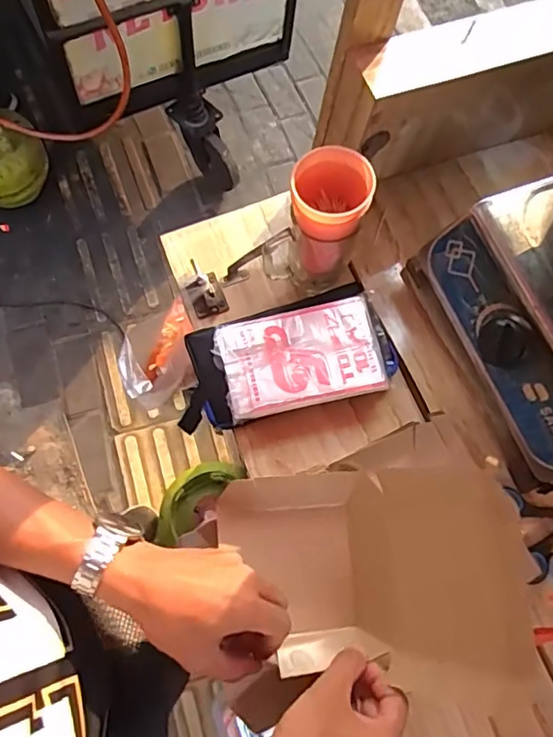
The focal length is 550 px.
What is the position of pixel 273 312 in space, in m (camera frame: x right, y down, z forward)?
(-0.004, -0.062, 0.608)

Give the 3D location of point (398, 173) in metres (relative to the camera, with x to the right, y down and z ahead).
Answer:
(0.150, -0.244, 0.689)

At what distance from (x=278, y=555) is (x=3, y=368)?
3.773ft

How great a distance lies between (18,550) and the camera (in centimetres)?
38.9

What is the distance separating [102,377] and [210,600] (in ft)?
3.542

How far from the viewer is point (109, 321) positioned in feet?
4.720

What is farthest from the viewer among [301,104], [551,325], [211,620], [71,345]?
[301,104]

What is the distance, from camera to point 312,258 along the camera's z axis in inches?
23.18

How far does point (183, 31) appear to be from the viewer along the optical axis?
1.171 meters

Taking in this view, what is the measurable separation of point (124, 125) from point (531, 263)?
1.376m

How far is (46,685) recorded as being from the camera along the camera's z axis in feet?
1.200

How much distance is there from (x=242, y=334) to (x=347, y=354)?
11.1 centimetres

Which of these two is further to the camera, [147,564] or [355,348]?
[355,348]

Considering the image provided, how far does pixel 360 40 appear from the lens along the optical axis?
506 millimetres

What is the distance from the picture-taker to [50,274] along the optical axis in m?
1.463

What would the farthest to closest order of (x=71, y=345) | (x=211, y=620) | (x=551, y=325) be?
(x=71, y=345) > (x=551, y=325) > (x=211, y=620)

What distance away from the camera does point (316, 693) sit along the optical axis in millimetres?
429

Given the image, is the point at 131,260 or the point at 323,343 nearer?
the point at 323,343

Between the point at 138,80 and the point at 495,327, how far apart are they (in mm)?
1090

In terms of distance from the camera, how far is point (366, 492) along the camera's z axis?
1.730 ft

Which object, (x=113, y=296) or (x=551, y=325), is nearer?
(x=551, y=325)

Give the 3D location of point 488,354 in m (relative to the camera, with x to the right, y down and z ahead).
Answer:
(0.205, -0.014, 0.543)

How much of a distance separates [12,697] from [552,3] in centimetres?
71.8
